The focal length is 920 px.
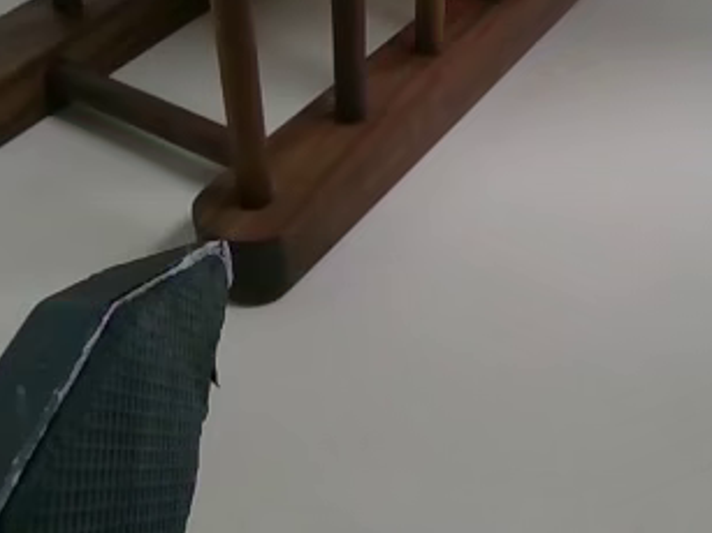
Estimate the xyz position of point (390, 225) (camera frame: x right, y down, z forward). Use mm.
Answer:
(9, -10, 225)

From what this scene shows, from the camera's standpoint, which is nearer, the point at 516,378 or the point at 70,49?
the point at 516,378

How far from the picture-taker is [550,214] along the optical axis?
226 mm

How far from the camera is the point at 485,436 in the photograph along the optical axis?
0.180 m

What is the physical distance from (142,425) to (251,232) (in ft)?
0.412

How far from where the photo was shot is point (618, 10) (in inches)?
11.70

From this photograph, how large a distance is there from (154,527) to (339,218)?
14.2 cm

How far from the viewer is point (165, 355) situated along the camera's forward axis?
87 mm

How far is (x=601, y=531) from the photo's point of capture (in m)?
0.164

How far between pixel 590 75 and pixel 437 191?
73mm

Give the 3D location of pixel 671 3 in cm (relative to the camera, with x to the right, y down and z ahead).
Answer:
(10.8, -9.1, 29.9)

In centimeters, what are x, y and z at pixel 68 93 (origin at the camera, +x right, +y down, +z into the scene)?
(-7.7, -4.7, 25.4)

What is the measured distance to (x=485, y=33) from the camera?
0.263 m

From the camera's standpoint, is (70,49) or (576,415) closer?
(576,415)

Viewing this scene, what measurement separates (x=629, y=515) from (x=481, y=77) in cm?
14.0

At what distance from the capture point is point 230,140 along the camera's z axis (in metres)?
0.199

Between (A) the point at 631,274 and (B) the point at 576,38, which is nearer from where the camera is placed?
(A) the point at 631,274

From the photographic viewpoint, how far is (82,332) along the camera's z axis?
7.5 cm

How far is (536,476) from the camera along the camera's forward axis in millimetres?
173

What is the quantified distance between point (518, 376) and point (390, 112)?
0.266ft

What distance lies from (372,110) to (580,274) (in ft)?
0.225
